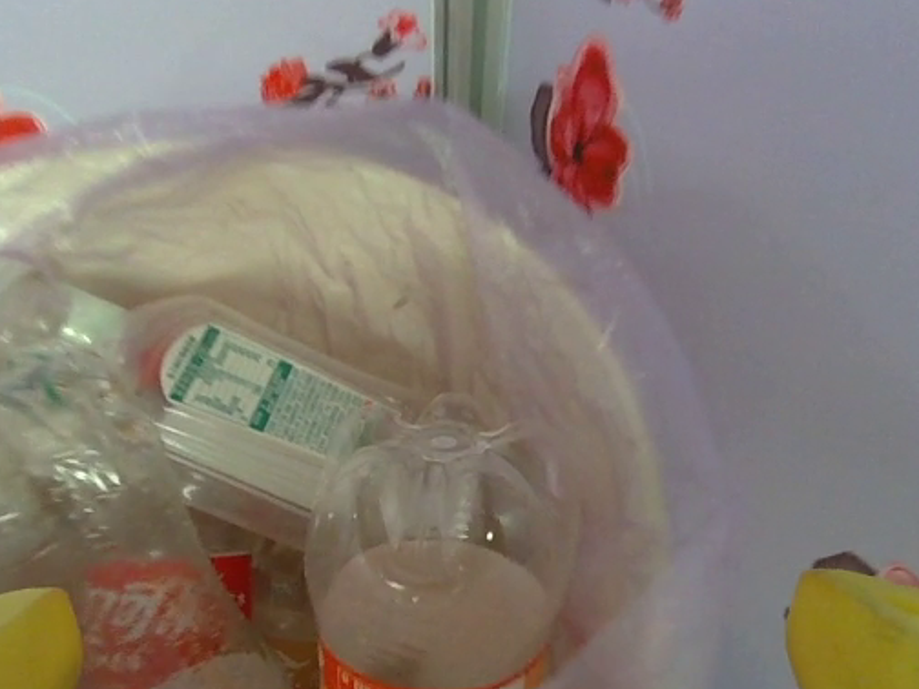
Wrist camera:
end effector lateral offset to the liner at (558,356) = 34 millimeters to the right.
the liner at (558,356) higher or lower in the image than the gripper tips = Higher.
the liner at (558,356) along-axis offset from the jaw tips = 93 millimeters.
